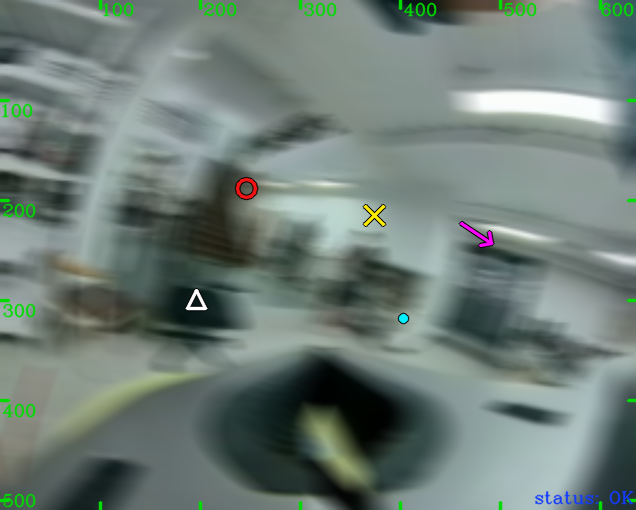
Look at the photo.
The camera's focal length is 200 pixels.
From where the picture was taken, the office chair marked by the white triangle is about 4.0 feet away.
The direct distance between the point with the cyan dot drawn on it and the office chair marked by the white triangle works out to 8.7 feet.
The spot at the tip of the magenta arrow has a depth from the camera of 12.5 feet.
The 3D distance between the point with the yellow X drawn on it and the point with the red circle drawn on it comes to 10.1 feet.
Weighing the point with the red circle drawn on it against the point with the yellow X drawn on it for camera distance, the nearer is the point with the yellow X drawn on it.
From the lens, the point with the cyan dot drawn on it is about 8.8 feet away.
